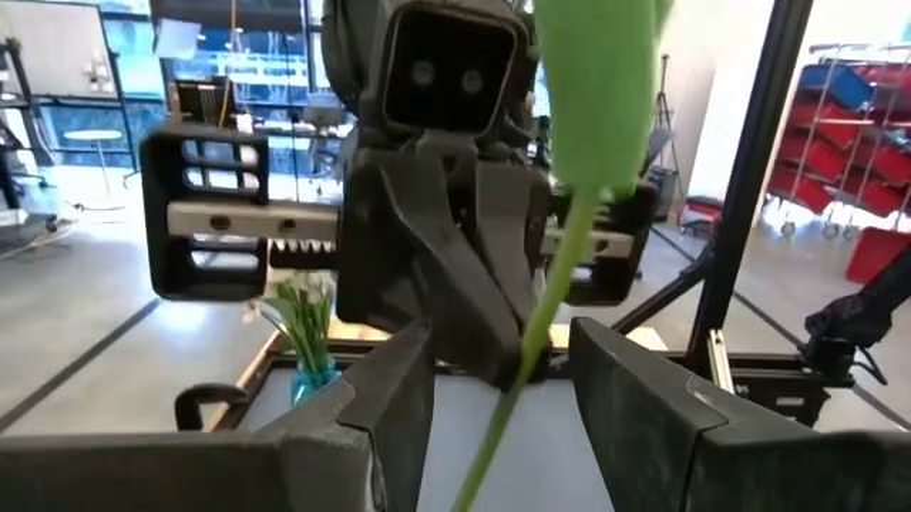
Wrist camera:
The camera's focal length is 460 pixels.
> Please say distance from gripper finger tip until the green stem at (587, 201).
4.8 cm
